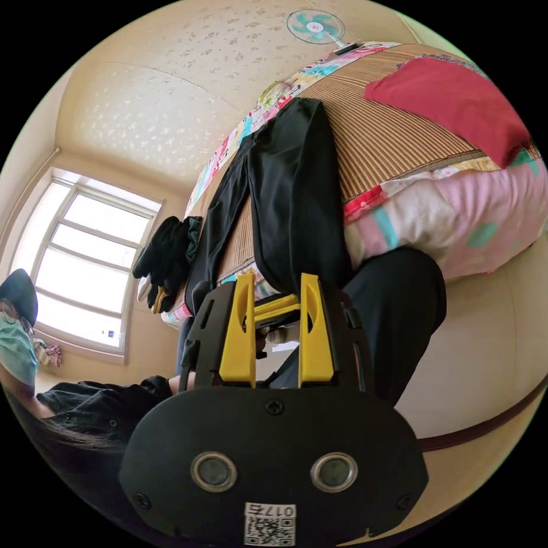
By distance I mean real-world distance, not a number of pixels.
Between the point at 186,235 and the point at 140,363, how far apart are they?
4.541 feet

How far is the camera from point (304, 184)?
22.2 cm

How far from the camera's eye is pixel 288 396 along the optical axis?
0.05m

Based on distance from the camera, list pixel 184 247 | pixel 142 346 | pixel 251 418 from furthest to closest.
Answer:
pixel 142 346 > pixel 184 247 > pixel 251 418

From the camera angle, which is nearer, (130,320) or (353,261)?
(353,261)

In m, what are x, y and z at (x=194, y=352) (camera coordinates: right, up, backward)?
(-0.037, -0.036, -0.066)

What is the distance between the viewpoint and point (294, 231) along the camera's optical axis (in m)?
0.23

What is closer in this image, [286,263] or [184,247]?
[286,263]

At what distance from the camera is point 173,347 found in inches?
53.14

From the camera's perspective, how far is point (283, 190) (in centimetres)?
27.4

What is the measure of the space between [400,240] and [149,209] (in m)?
2.29

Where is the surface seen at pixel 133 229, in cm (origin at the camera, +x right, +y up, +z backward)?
(-161.2, 53.1, -145.1)

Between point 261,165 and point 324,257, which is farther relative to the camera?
point 261,165

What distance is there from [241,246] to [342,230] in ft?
0.78

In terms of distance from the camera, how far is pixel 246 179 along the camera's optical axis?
0.46m

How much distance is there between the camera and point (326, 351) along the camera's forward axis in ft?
0.22

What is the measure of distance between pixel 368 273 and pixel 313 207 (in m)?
0.11

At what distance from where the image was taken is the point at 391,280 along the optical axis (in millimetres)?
149

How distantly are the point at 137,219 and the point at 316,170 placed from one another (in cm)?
217.0

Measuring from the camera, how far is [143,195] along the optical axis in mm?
1436

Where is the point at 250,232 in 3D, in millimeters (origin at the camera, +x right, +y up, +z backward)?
(-53, 93, -360)

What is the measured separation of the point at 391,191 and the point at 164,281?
816 mm

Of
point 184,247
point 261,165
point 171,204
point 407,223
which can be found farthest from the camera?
point 171,204
